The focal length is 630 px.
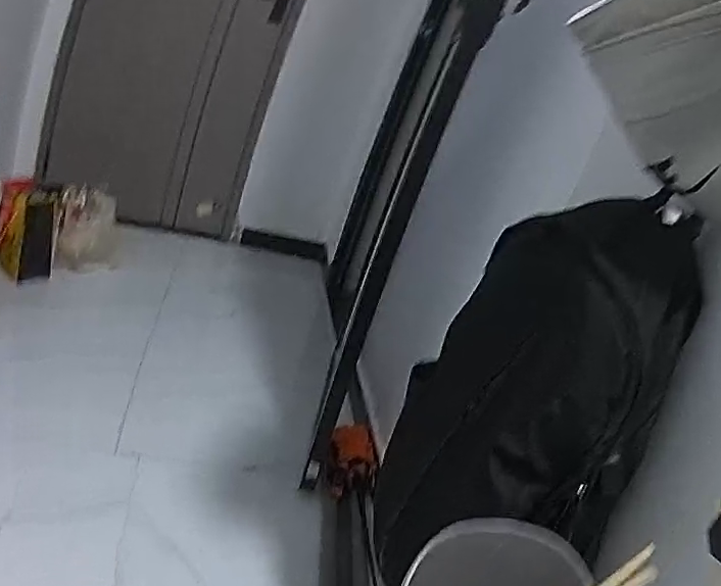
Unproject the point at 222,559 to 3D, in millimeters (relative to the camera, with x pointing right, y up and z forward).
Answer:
(-243, -434, 973)

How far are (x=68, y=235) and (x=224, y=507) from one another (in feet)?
3.797

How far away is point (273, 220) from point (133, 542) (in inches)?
68.24

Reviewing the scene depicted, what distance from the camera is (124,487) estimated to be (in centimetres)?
107.2

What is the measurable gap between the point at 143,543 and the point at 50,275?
1.141 m

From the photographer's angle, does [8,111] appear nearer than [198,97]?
Yes

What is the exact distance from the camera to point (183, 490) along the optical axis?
43.77 inches

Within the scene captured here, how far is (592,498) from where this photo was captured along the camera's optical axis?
1.602 ft

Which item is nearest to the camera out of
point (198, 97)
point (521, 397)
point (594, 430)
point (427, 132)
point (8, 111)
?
point (594, 430)

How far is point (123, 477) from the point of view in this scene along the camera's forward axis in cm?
109.5

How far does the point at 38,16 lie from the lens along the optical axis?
194.1 centimetres

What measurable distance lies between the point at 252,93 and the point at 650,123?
6.955 ft

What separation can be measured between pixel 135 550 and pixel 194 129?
5.883 feet

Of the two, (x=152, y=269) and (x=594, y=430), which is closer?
(x=594, y=430)

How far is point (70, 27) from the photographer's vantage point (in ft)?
6.857

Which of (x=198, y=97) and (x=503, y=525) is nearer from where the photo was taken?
(x=503, y=525)

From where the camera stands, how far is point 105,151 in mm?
2335

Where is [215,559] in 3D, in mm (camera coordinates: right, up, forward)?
(-253, -432, 968)

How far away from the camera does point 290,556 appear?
3.353 ft

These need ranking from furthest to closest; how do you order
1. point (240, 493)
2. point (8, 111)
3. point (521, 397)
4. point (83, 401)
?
point (8, 111), point (83, 401), point (240, 493), point (521, 397)

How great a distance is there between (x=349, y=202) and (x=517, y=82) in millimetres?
1448

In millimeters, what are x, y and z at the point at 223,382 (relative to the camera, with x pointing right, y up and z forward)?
(-338, -208, 1513)

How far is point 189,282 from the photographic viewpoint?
6.729 feet
